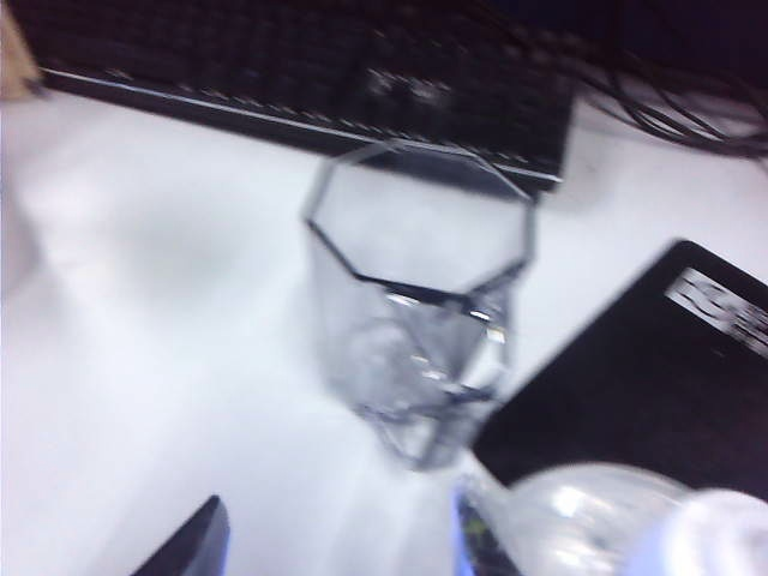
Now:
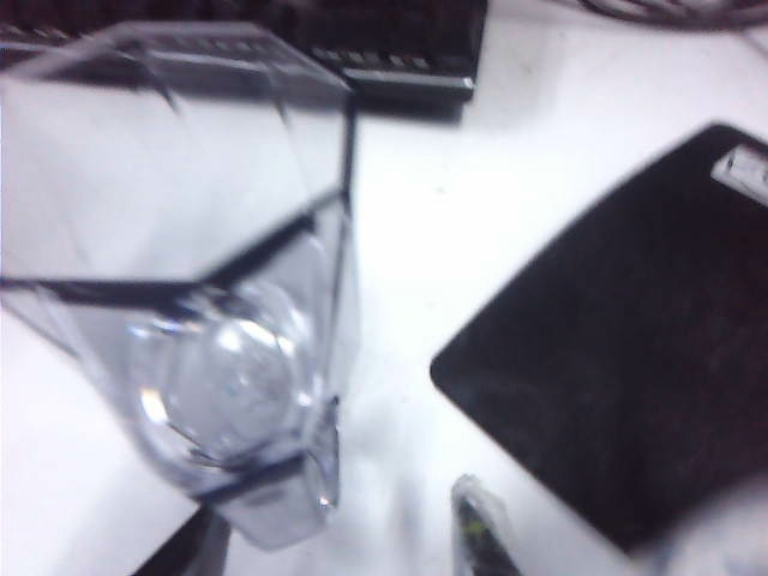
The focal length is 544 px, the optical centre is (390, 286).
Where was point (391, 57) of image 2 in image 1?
[501, 153]
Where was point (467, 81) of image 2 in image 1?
[554, 177]
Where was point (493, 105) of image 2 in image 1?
[564, 192]
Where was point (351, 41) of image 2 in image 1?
[472, 138]
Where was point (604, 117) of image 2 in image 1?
[647, 212]
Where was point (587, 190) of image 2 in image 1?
[632, 265]
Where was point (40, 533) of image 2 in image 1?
[263, 444]
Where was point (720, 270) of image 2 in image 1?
[726, 334]
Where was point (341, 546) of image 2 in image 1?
[461, 477]
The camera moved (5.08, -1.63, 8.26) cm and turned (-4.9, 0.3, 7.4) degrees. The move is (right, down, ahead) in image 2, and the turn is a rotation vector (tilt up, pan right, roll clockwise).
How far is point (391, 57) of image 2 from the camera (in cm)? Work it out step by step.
Same point in image 1: (501, 153)
Lens distortion: small
With the camera's turn undone = (501, 153) rotated by (4.9, -0.3, -7.4) degrees = (479, 89)
Disparity in x = 479 - 391 = 88 px
Pixels from centre = 479 - 390 = 89 px
Depth = (focal length · move right - pixels from centre · move ahead) / disparity = (544 · 5.08 - 89 · 8.26) / 88 = (2763.52 - 735.14) / 88 = 2028.38 / 88 = 23.0 cm
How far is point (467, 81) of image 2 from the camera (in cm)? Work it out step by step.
Same point in image 1: (554, 177)
Lens distortion: small
With the camera's turn undone = (554, 177) rotated by (4.9, -0.3, -7.4) degrees = (536, 107)
Disparity in x = 536 - 467 = 69 px
Pixels from centre = 536 - 390 = 146 px
Depth = (focal length · move right - pixels from centre · move ahead) / disparity = (544 · 5.08 - 146 · 8.26) / 69 = (2763.52 - 1205.96) / 69 = 1557.56 / 69 = 22.6 cm
